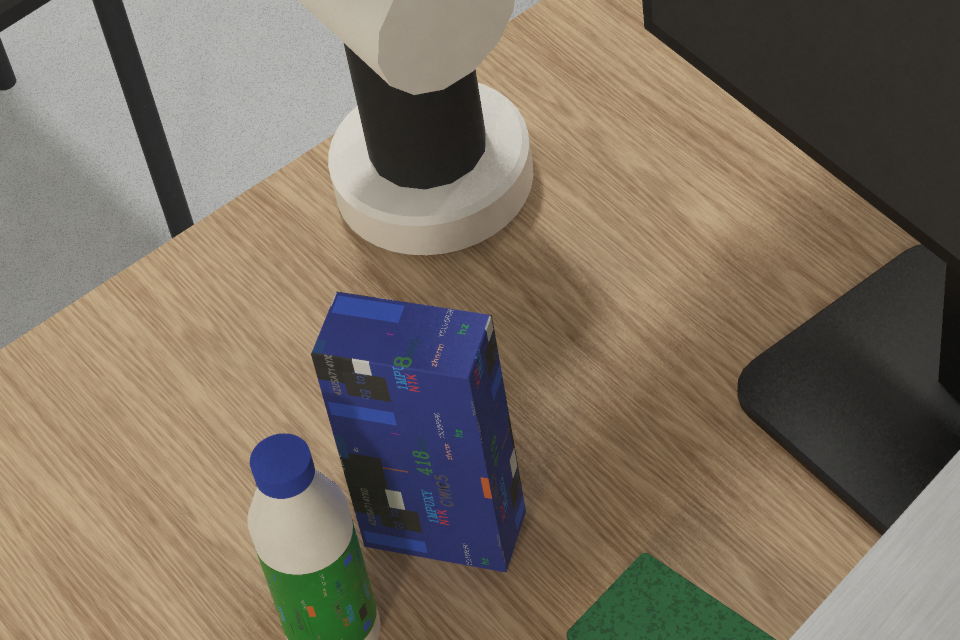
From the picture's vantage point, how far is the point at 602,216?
139.5cm

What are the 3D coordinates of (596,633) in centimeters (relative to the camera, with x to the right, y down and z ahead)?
(6.0, 16.2, 117.7)

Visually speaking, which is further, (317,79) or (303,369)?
(317,79)

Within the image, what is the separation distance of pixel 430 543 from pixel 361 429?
10.2cm

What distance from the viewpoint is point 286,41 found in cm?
272.2

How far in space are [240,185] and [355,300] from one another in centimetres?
146.1

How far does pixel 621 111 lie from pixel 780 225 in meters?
0.140

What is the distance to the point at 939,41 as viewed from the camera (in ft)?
3.505

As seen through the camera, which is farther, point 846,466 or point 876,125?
point 846,466

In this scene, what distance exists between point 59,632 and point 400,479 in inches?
8.47

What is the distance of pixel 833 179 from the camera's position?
1.392m

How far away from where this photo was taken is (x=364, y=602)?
46.91 inches

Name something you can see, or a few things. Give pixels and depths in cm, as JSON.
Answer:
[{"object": "box", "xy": [422, 429], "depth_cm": 115.2}]

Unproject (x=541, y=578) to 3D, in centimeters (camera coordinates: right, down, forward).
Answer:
(3.3, 14.0, 123.7)

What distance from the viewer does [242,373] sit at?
1.350 metres

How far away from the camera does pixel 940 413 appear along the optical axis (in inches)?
49.72

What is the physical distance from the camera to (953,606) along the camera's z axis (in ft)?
1.894

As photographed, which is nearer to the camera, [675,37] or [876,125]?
[876,125]
